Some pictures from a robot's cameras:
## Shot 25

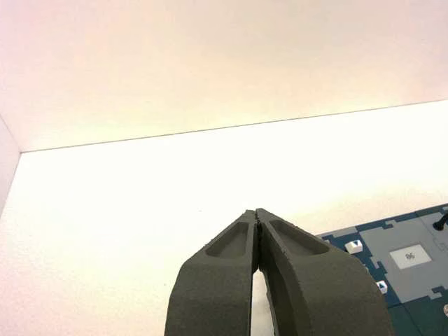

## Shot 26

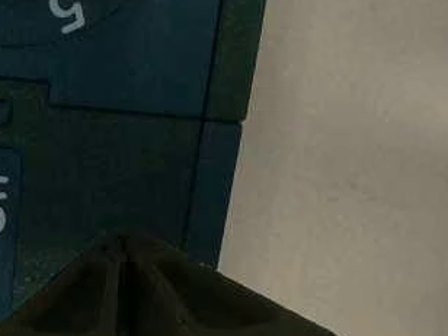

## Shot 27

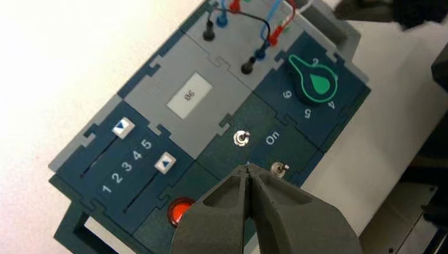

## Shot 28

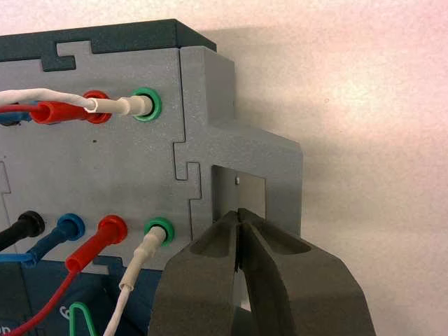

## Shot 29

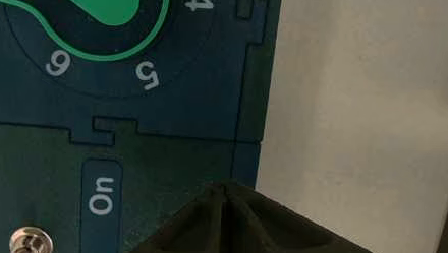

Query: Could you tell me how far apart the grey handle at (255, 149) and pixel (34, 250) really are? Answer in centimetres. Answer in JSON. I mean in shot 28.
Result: {"value_cm": 10.0}
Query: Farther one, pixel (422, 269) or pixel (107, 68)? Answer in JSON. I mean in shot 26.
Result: {"value": "pixel (422, 269)"}
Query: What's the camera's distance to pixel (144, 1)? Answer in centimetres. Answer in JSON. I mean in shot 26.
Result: {"value_cm": 14.3}
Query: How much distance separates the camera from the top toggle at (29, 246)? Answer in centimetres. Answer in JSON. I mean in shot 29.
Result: {"value_cm": 16.8}
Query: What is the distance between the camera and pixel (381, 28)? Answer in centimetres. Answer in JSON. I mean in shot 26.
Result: {"value_cm": 25.4}
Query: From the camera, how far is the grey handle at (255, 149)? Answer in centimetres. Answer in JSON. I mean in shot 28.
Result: {"value_cm": 11.9}
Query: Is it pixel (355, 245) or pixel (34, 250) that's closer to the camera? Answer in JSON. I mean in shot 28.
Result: {"value": "pixel (34, 250)"}
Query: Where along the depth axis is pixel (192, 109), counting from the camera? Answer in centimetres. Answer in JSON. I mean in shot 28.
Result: {"value_cm": 11.9}
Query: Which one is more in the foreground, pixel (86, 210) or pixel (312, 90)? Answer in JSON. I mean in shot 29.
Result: {"value": "pixel (86, 210)"}
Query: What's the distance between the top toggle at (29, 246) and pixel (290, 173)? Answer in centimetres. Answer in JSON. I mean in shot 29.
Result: {"value_cm": 15.6}
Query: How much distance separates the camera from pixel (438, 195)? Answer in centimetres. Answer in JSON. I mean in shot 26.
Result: {"value_cm": 28.4}
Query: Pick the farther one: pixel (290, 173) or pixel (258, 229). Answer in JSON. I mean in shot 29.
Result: {"value": "pixel (290, 173)"}
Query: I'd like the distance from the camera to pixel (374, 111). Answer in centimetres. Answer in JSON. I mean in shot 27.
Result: {"value_cm": 41.1}
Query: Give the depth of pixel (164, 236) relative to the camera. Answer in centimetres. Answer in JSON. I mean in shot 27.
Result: {"value_cm": 27.6}
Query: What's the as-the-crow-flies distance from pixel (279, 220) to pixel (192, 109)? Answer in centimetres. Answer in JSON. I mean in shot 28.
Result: {"value_cm": 5.8}
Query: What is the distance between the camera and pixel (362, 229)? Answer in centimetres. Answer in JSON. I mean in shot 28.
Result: {"value_cm": 20.9}
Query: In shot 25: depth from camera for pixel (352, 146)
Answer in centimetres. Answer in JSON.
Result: {"value_cm": 65.3}
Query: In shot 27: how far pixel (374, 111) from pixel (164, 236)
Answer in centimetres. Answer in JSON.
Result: {"value_cm": 35.5}
